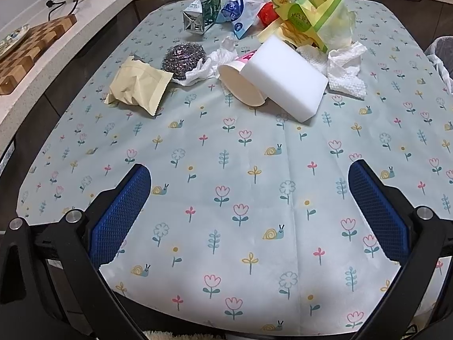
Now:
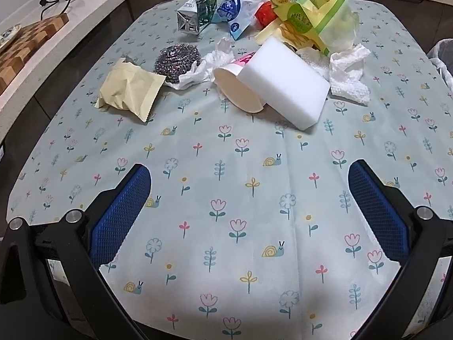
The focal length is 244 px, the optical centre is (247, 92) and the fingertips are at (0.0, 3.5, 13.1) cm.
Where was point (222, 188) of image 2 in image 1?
[226, 176]
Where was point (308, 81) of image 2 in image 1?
[307, 77]
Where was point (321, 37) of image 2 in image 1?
[320, 35]
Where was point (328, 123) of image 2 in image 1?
[326, 115]
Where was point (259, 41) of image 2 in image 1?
[261, 40]
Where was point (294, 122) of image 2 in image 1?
[294, 115]
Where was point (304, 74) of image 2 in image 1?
[303, 70]
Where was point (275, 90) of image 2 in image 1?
[276, 85]
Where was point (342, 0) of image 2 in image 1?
[338, 0]
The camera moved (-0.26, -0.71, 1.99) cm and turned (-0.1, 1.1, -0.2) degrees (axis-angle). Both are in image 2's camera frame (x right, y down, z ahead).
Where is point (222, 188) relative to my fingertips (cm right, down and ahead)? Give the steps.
In image 1: (226, 176)
Lens distortion: too large to triangulate
Depth: about 23.3 cm
Right of the camera: about -2.5 cm
Down from the camera: about 9.8 cm
Offset = (right, down, depth) - fingertips = (-2.5, 9.8, 23.3) - (0.0, 3.5, 13.1) = (-2.5, 6.3, 10.2) cm
Between the fingers? no
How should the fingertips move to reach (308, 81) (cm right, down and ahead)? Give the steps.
In image 1: (307, 77)
Lens distortion: small
Without the rotation = (307, 77) rotated by (0.1, -1.1, 0.2) degrees = (302, 77)
Parallax in x = 302 - 308 = -6 px, too small to triangulate
Depth: about 28.0 cm
Right of the camera: about 7.2 cm
Down from the camera: about -1.2 cm
Offset = (right, down, depth) - fingertips = (7.2, -1.2, 28.0) - (0.0, 3.5, 13.1) = (7.2, -4.7, 14.9) cm
Between the fingers? no
